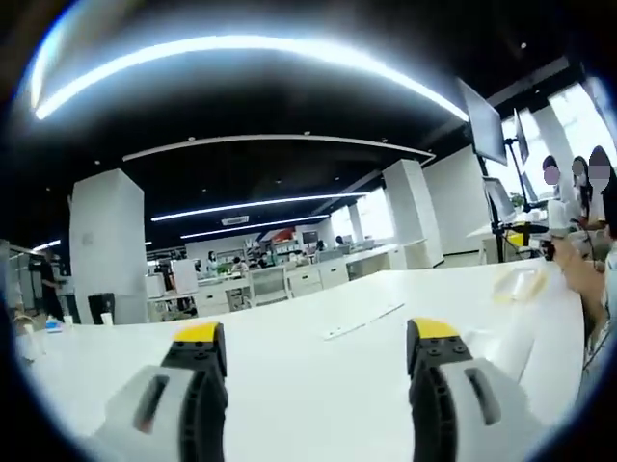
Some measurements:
- Can you tell if the point at (321, 88) is closer to the camera than the long white table near (289, 385)?
- no
- 100 cm — is the thin white strip near (362, 321) closer than that to the camera?
- yes
- What's the straight distance from the thin white strip near (362, 321) over to the point at (198, 305)?
- 211 cm
